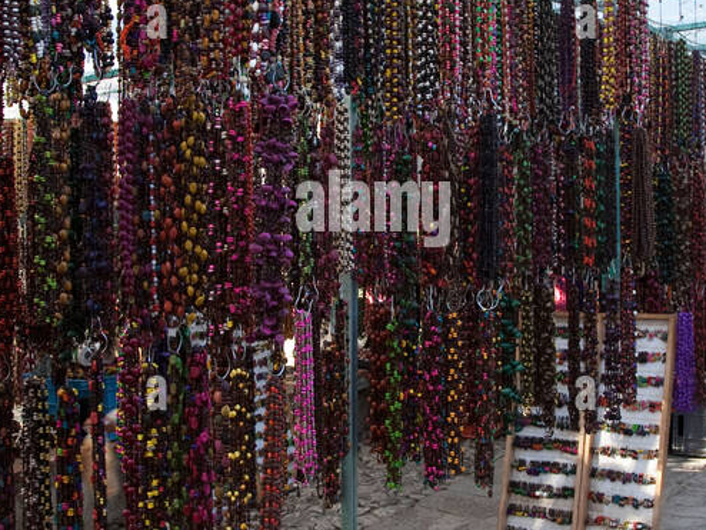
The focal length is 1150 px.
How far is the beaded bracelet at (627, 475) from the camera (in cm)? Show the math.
Edge pixels: (592, 471), (655, 482)
Physical size ≈ 30.2 cm
Size in pixels = √((655 − 592)² + (482 − 471)²) = 64 px
Distance from the camera = focal length × physical size ÷ size in pixels = 1150 × 30.2 ÷ 64 = 542.7 cm
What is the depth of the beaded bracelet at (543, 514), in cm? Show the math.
Edge pixels: (507, 508), (572, 518)
Physical size ≈ 31.9 cm
Size in pixels = √((572 − 507)² + (518 − 508)²) = 66 px
Distance from the camera = focal length × physical size ÷ size in pixels = 1150 × 31.9 ÷ 66 = 555.8 cm
